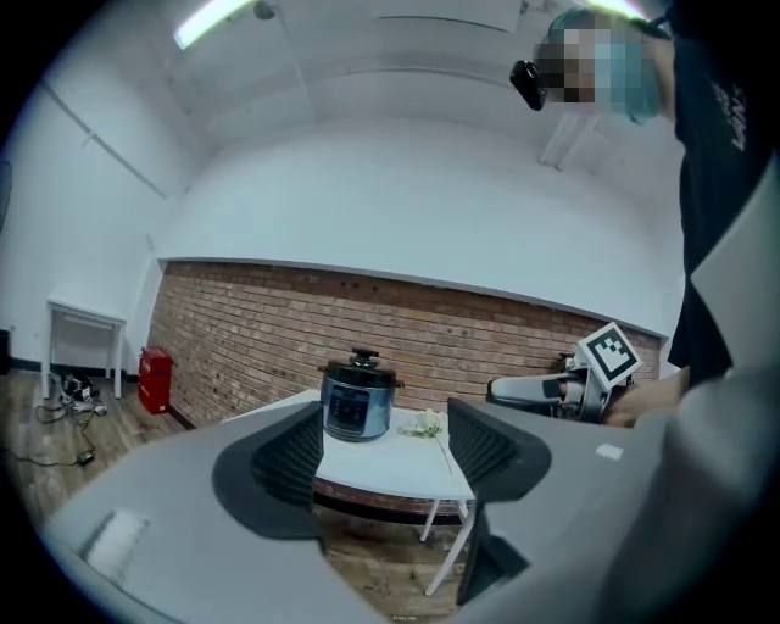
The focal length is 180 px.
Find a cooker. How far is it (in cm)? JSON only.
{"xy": [358, 390], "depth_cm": 49.0}
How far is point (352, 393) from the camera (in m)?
0.486
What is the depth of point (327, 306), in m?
1.039
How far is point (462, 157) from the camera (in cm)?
109.3
